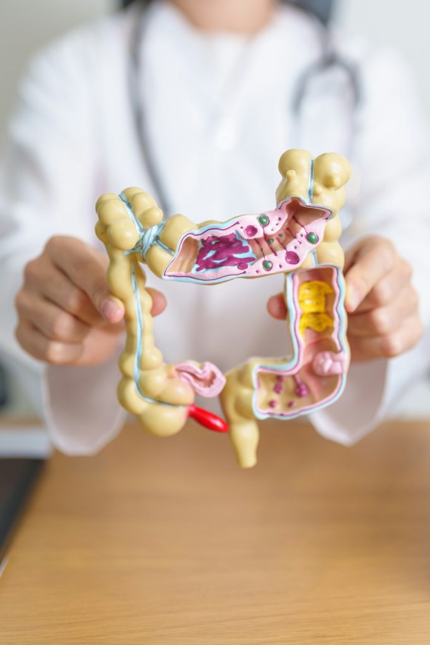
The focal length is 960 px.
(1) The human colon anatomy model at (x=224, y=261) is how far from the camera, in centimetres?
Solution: 52.8 centimetres
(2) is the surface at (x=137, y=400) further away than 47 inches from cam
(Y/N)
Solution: N
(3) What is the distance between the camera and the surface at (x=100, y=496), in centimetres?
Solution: 71.6 centimetres
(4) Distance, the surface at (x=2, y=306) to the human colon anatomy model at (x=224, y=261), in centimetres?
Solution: 28.4 centimetres
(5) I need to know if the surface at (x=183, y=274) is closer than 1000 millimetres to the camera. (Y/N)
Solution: Y
